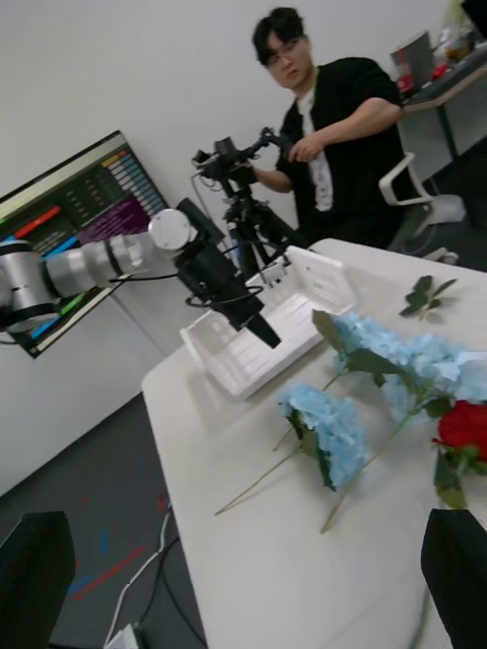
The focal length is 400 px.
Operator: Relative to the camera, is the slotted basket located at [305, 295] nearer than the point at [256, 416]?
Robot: no
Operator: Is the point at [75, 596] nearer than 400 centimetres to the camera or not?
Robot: yes
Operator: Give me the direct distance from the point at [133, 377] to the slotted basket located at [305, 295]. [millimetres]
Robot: 1900 millimetres
